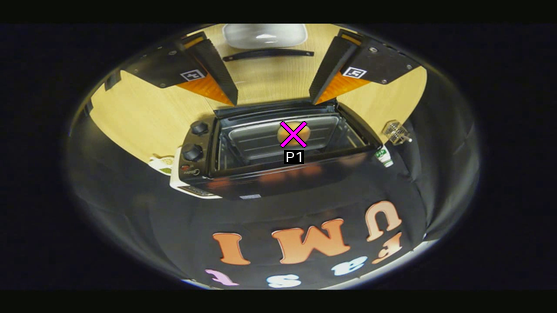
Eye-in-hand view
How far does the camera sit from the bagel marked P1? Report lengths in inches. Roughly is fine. 11
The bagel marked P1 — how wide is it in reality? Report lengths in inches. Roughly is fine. 3
